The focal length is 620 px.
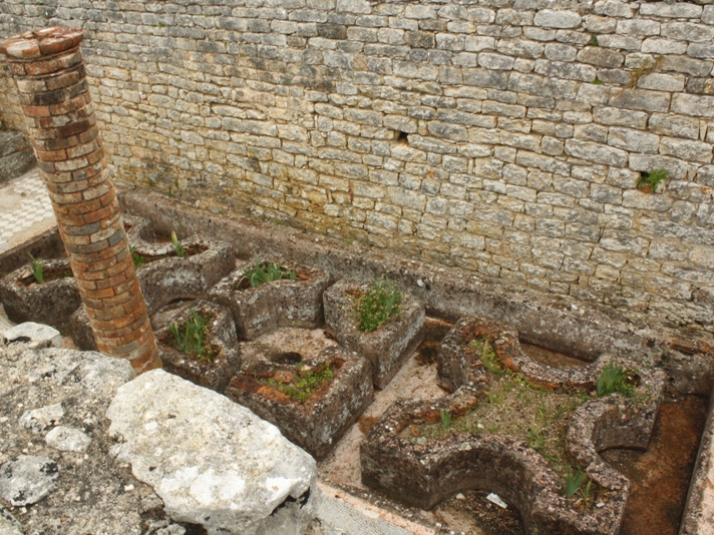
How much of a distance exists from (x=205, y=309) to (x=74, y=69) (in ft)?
7.85

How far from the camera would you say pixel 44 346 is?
3497mm

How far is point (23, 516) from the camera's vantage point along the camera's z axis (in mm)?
2565

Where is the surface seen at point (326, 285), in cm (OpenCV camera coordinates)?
(-29, 17, 586)

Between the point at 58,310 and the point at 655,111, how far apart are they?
5.37 m

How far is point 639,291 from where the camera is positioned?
4.97m

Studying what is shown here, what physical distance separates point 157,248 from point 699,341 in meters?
4.98

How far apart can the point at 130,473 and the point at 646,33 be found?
4030 millimetres

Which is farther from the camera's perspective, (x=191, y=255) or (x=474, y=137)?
(x=191, y=255)

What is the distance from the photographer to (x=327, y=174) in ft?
19.7

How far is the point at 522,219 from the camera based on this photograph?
5178 millimetres

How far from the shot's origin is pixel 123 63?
6695 mm

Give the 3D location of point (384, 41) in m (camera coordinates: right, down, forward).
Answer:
(0.22, -1.83, 5.04)

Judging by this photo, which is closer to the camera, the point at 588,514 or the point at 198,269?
the point at 588,514

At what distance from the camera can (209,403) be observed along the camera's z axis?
9.74 feet

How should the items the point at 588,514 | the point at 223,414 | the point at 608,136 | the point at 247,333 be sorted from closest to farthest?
the point at 223,414 < the point at 588,514 < the point at 608,136 < the point at 247,333

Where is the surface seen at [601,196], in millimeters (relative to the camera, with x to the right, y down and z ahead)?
(1861, -539, 4747)

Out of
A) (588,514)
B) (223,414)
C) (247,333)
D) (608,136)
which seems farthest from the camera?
(247,333)

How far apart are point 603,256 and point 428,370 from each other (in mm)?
1717

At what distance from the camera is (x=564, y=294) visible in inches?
210

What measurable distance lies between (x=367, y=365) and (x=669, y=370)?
2398 mm

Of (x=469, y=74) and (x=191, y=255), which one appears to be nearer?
(x=469, y=74)

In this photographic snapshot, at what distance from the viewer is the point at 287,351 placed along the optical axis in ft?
18.6
